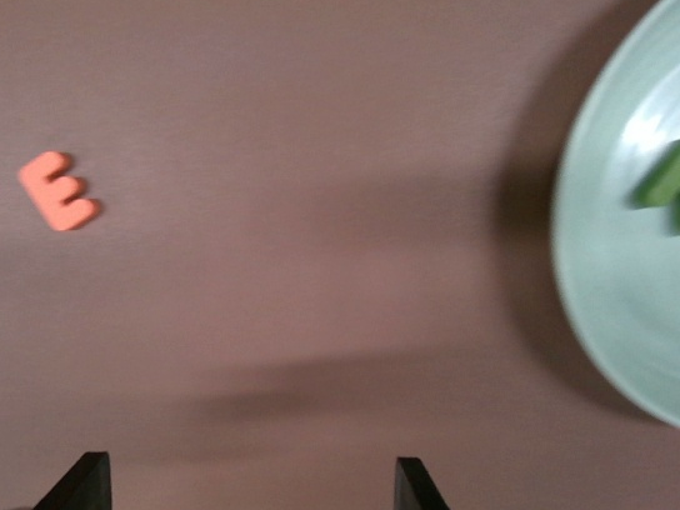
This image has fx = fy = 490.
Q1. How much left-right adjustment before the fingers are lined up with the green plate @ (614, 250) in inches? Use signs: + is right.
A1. +5.9

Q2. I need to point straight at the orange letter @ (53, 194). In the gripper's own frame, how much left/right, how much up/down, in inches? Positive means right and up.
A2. [-3.6, +4.0]

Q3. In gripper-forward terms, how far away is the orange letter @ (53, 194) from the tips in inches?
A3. 2.2

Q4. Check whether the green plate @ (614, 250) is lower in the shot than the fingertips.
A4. no

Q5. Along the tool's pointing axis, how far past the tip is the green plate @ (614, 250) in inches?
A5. 1.9

